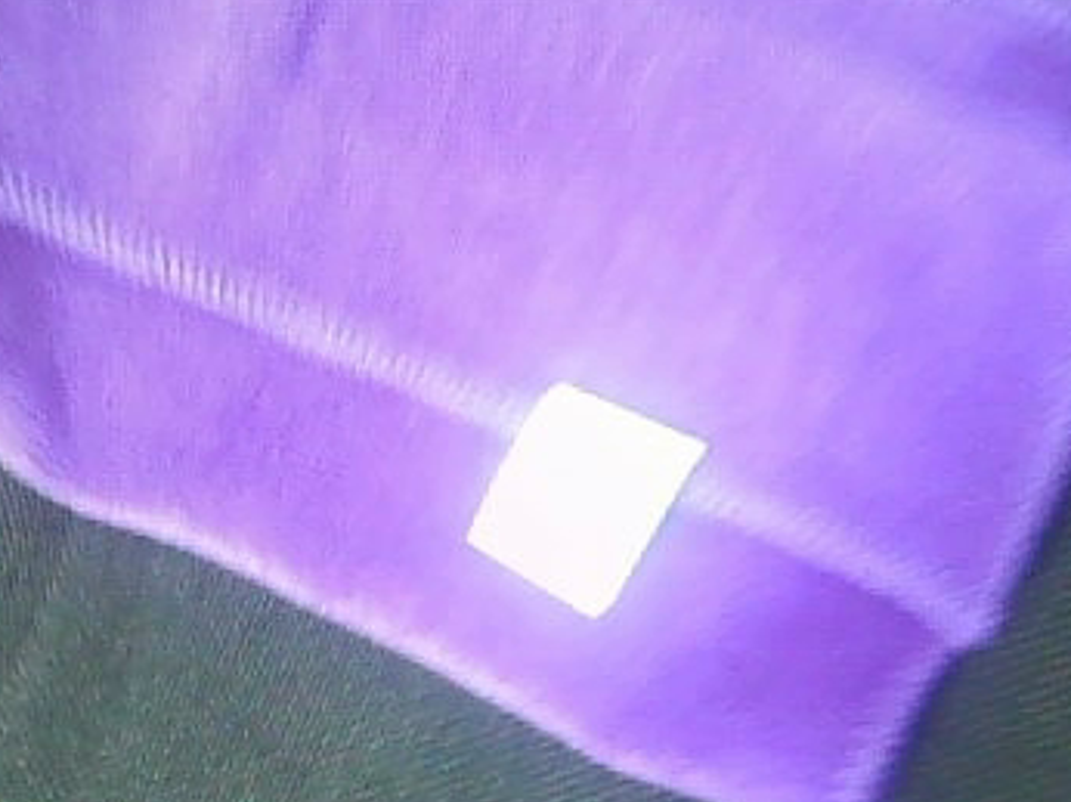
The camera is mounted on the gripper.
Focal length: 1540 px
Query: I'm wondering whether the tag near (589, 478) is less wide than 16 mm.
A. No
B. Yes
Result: A
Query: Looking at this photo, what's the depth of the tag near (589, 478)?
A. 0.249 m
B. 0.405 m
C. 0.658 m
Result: A
